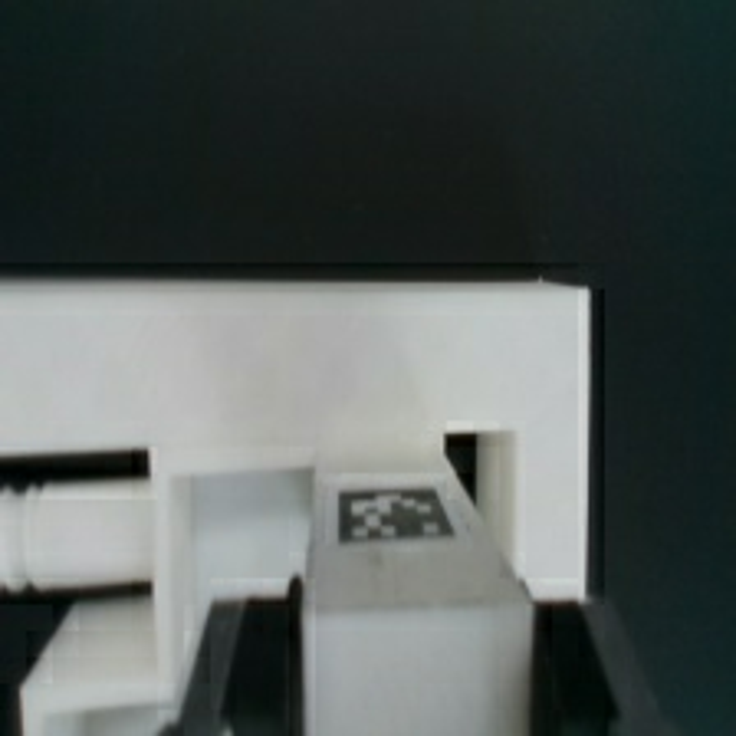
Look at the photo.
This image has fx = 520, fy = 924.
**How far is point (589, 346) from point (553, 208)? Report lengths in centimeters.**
Roughly 2.7 cm

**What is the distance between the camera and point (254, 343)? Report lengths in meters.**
Roughly 0.120 m

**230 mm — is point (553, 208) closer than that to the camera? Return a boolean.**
True

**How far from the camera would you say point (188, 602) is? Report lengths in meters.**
Roughly 0.145 m

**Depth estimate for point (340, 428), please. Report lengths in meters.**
Roughly 0.125 m

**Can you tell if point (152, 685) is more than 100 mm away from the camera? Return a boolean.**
True

